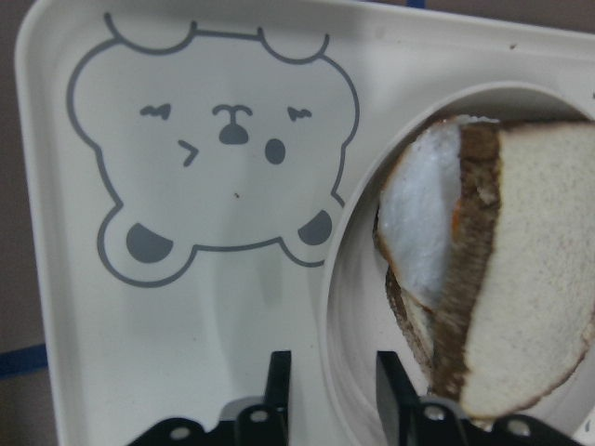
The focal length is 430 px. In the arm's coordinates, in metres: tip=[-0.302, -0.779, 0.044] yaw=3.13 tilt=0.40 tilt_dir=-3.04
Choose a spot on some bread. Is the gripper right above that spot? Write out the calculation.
Bread: at (509, 322)
Where the gripper would land: (293, 345)
Offset right in the picture ≈ 0.080 m
Offset up in the picture ≈ 0.013 m
Picture right, in the arm's axes = (cos(yaw), sin(yaw)) = (cos(3.13), sin(3.13)) = (-1.000, 0.012)
Picture up, in the arm's axes = (-sin(yaw), cos(yaw)) = (-0.012, -1.000)
Move = offset right · picture right + offset up · picture up = 0.080 · (-1.000, 0.012) + 0.013 · (-0.012, -1.000) = (-0.080, -0.012) m
Goal = tip + move = (-0.302, -0.779) + (-0.080, -0.012) = (-0.382, -0.791) m
Distance to move = √((-0.080)² + (-0.012)²) = 0.081 m
Lined up (within 0.02 m)? 0.081 ≥ 0.02, so no
